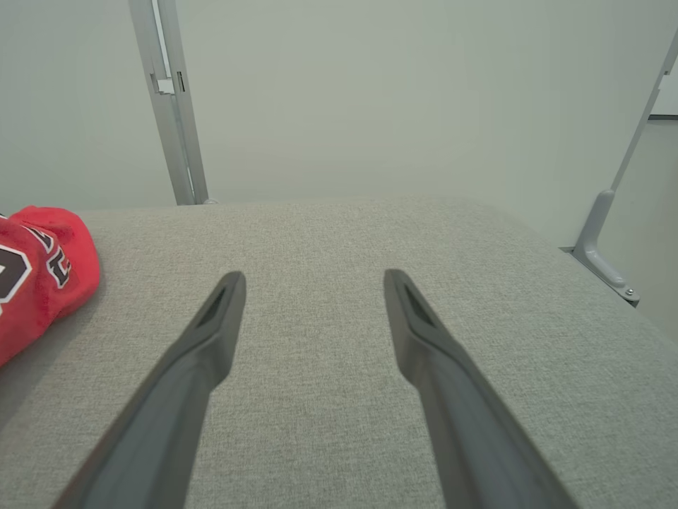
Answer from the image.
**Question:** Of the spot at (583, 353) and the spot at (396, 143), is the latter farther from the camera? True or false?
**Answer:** True

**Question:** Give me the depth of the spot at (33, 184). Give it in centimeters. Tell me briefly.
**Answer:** The spot at (33, 184) sits 67.2 centimeters from the camera.

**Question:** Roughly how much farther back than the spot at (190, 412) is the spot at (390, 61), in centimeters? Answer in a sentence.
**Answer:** Taking the spot at (190, 412) as the reference, the spot at (390, 61) is farther away by 60.3 centimeters.

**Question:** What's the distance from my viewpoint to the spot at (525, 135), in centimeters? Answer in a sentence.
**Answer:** Seen from the camera, the spot at (525, 135) lies at a depth of 78.2 centimeters.

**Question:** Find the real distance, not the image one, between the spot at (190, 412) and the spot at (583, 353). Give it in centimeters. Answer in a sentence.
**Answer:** The 3D distance between the spot at (190, 412) and the spot at (583, 353) comes to 28.7 centimeters.

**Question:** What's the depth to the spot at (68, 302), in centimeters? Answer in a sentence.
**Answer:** From the viewpoint of this photo, the spot at (68, 302) is 22.4 centimeters away.

